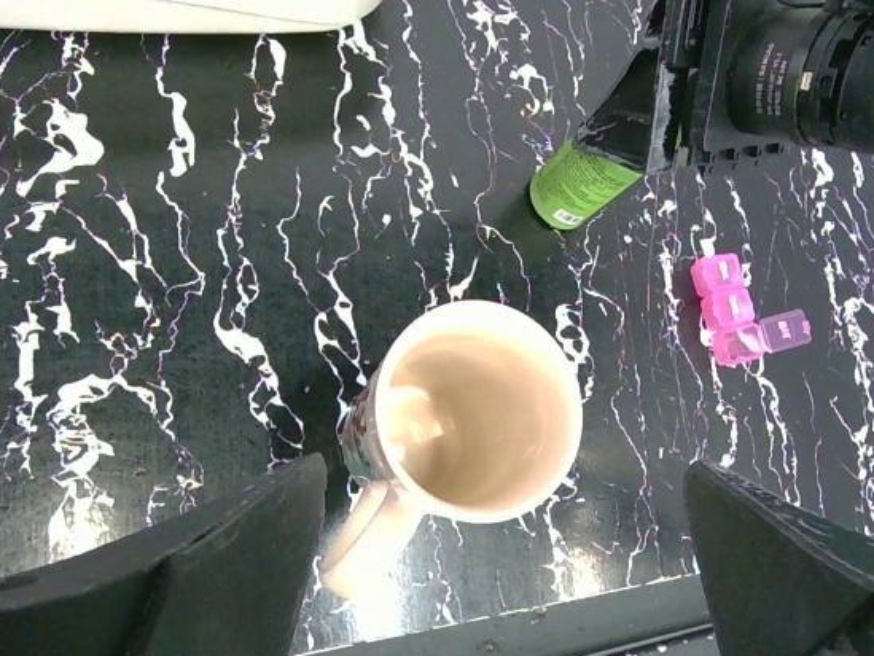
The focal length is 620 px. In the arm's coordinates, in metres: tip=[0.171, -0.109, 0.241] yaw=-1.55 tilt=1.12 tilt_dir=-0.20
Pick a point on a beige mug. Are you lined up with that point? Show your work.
Beige mug: at (462, 430)
Going straight down, the gripper lands at: (397, 485)
Gap right in the picture ≈ 0.065 m
Gap up in the picture ≈ 0.040 m
Picture right, in the arm's axes = (cos(yaw), sin(yaw)) = (cos(-1.55), sin(-1.55)) = (0.021, -1.000)
Picture up, in the arm's axes = (-sin(yaw), cos(yaw)) = (1.000, 0.021)
Move = gap right × picture right + gap up × picture up = 0.065 × (0.021, -1.000) + 0.040 × (1.000, 0.021) = (0.041, -0.064) m
Target = tip + move = (0.171, -0.109) + (0.041, -0.064) = (0.212, -0.173) m
Length of the move = √(0.041² + (-0.064)²) = 0.076 m
Lined up (within 0.02 m)? 0.076 ≥ 0.02, so no
